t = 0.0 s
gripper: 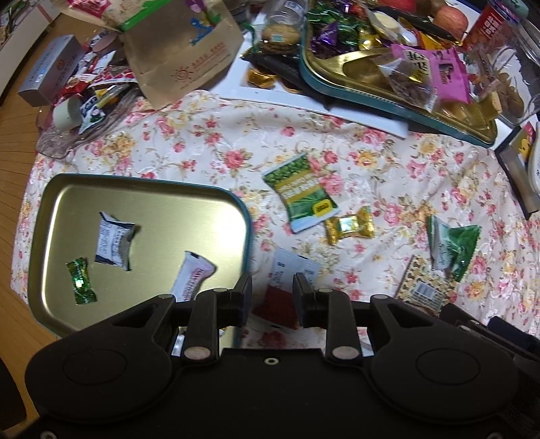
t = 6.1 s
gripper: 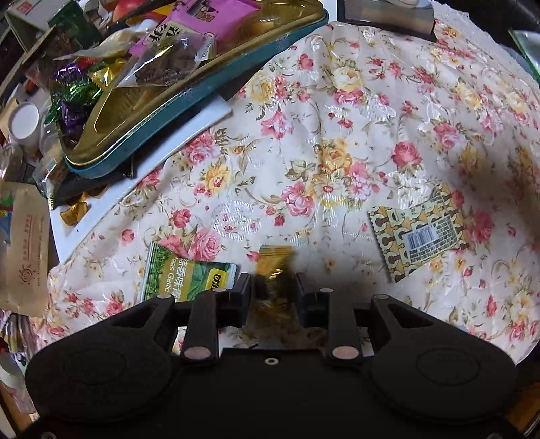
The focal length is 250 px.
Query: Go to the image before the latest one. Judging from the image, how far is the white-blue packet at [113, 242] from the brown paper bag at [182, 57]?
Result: 222 mm
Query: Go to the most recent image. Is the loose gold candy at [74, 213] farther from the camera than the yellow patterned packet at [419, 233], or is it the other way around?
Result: the loose gold candy
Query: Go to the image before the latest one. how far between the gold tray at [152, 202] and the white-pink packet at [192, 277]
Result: 98 mm
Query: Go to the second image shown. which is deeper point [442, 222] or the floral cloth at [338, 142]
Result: the floral cloth at [338, 142]
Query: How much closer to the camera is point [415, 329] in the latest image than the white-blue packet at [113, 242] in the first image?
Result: 171 mm
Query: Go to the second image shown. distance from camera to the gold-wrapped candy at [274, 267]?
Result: 167 mm
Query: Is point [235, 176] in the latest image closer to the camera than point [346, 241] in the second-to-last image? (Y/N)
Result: Y
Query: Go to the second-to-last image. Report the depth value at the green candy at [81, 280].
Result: 231 mm
